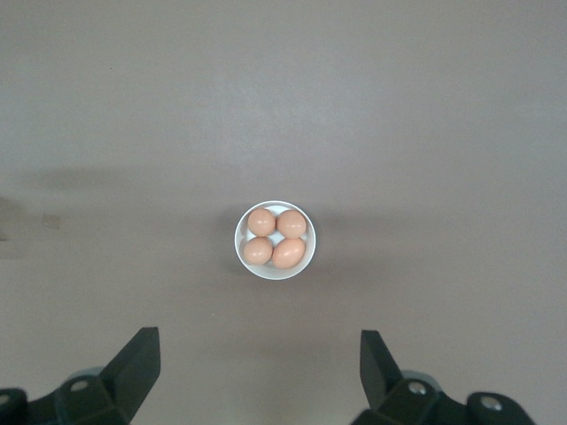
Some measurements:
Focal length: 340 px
Which is more likely to get stuck when fed through a small hole, the bowl near (267, 270) or the orange-brown egg near (259, 248)?
=> the bowl
For a product photo, which of the orange-brown egg near (259, 248) or the bowl near (267, 270) would need the bigger light tent?
=> the bowl
